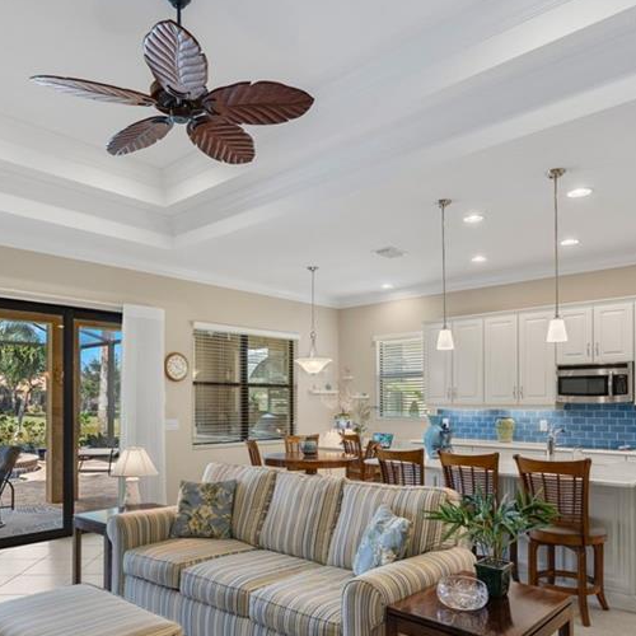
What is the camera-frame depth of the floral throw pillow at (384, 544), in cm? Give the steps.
Opposite edges: (388, 507), (356, 575)
Actual span parallel to the image plane: about 37.4 cm
Apparent span = sqrt((388 - 356)^2 + (575 - 507)^2) = 75 px
Focal length: about 570 px
Depth = focal length * actual span / apparent span = 570 * 37.4 / 75 = 284.2 cm
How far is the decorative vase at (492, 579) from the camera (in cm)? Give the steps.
Opposite edges: (489, 558), (489, 602)
Actual span parallel to the image plane: about 17.8 cm
Apparent span = 602 - 558 = 44 px
Depth = focal length * actual span / apparent span = 570 * 17.8 / 44 = 230.6 cm
